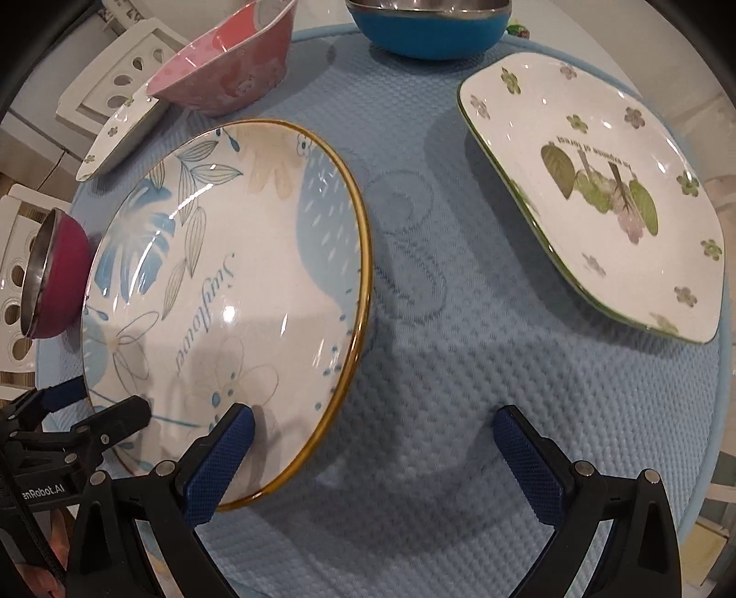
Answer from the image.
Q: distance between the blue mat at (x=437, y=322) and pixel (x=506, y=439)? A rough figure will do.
59 millimeters

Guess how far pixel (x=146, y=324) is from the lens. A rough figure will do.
134 millimeters

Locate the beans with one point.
No beans in view, so I can't say.

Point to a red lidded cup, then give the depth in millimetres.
I can't find the red lidded cup in this picture.

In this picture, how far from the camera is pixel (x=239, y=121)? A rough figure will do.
117 millimeters

